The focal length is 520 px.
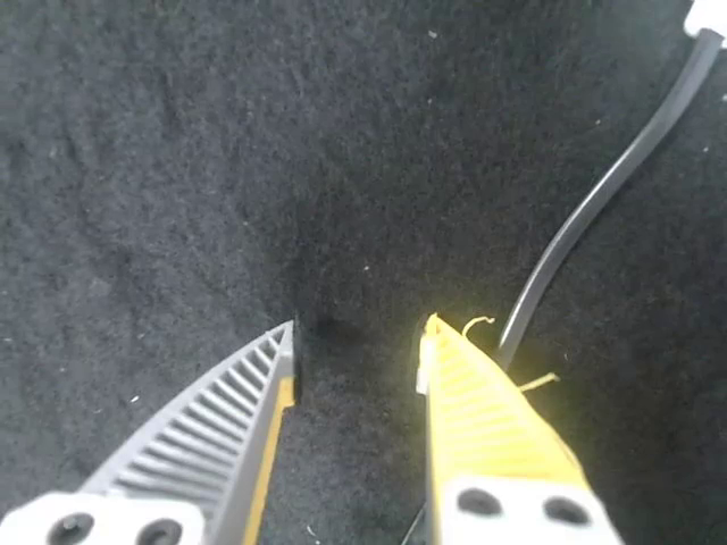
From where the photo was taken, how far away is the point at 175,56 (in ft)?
0.383

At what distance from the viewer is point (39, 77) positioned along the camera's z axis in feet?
0.385

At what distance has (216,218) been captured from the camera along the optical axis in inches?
4.82

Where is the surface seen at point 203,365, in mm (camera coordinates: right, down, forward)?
(-36, 25, 129)

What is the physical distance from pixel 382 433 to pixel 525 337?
0.142 ft

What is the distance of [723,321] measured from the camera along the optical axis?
127 millimetres

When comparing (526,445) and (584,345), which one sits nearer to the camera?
(526,445)

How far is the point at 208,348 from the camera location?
0.128m

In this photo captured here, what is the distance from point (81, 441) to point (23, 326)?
32mm

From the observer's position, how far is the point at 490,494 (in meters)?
0.073

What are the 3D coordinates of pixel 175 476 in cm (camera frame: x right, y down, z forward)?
(-2.7, 3.3, 8.0)

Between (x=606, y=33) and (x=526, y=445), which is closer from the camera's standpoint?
(x=526, y=445)

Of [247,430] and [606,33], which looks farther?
[606,33]

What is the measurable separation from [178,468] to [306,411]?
52mm

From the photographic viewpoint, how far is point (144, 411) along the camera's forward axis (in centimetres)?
13.0

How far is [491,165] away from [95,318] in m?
0.102

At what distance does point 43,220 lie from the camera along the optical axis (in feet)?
0.402

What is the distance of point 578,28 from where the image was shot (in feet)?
0.380

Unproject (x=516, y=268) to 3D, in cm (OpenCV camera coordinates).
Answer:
(4.0, 0.1, 12.5)

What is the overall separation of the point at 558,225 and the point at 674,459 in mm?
69
